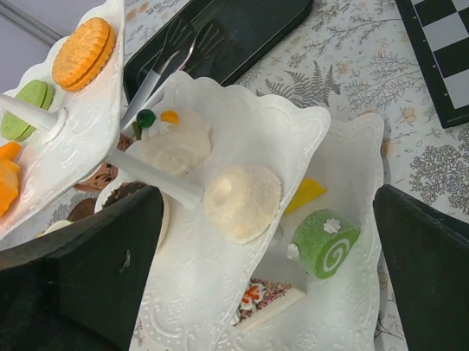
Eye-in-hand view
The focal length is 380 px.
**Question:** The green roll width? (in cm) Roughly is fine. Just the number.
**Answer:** 6

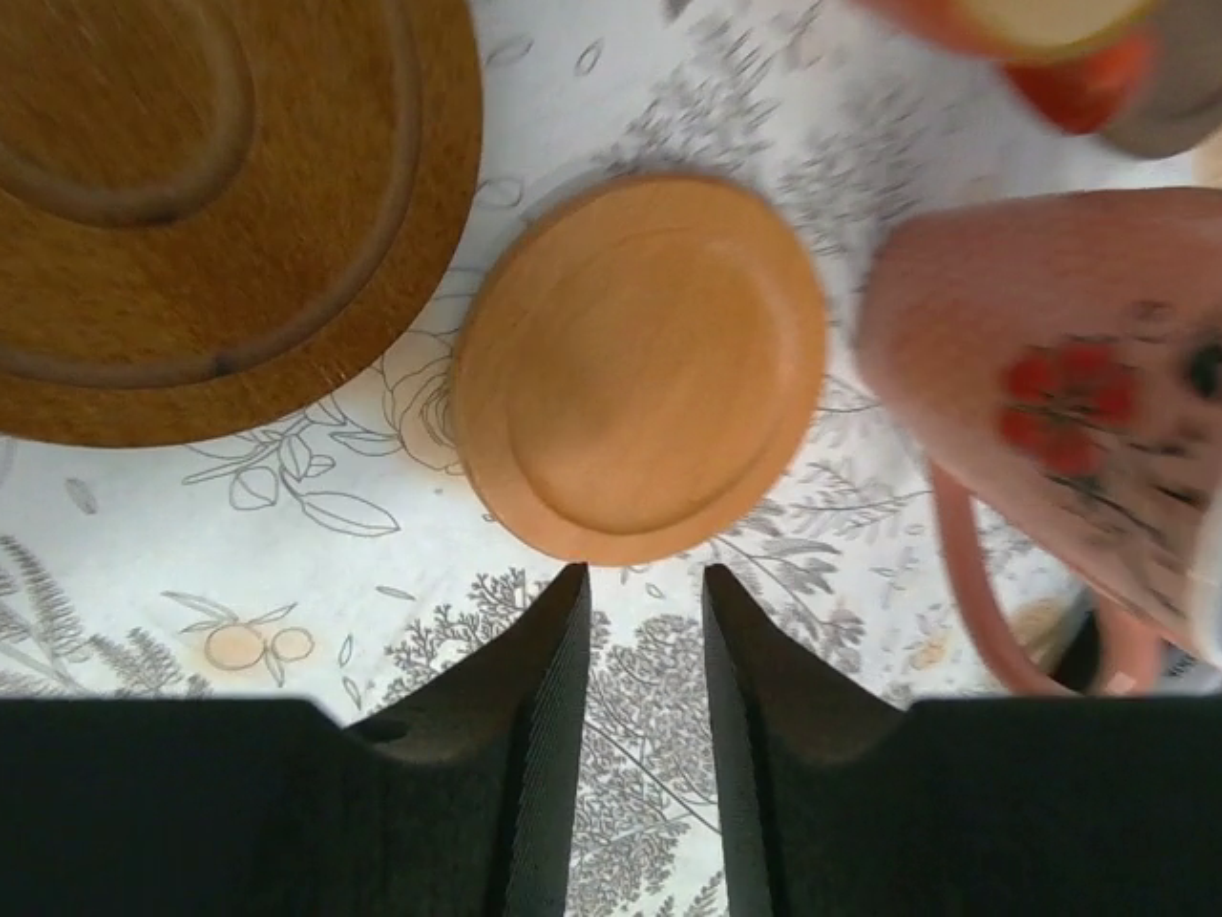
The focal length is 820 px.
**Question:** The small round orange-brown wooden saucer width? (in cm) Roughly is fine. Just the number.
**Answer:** 9

